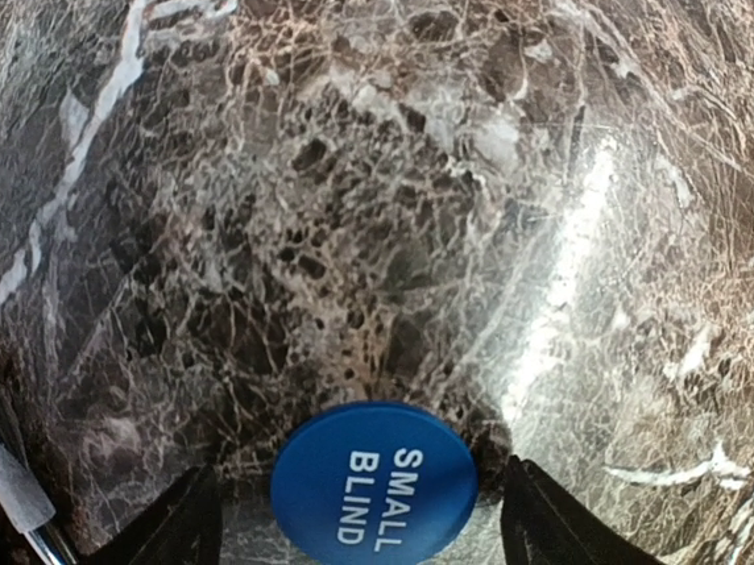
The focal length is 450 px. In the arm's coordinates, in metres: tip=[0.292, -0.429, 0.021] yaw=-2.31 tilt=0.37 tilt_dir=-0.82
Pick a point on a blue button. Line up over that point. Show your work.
Blue button: pixel (376, 485)
Where the gripper would land: (362, 490)
Offset right in the picture: about 0.003 m
Offset up in the picture: about 0.003 m
Picture right, in the arm's axes = (cos(yaw), sin(yaw)) = (cos(-2.31), sin(-2.31)) = (-0.674, -0.739)
Picture up, in the arm's axes = (-sin(yaw), cos(yaw)) = (0.739, -0.674)
Move = offset right * picture right + offset up * picture up = 0.003 * (-0.674, -0.739) + 0.003 * (0.739, -0.674) = (0.000, -0.004) m
Goal = tip + move = (0.292, -0.429) + (0.000, -0.004) = (0.292, -0.433) m
Length of the move = sqrt(0.000^2 + (-0.004)^2) = 0.004 m
Lined up already (within 0.02 m)? 0.004 < 0.02, so yes
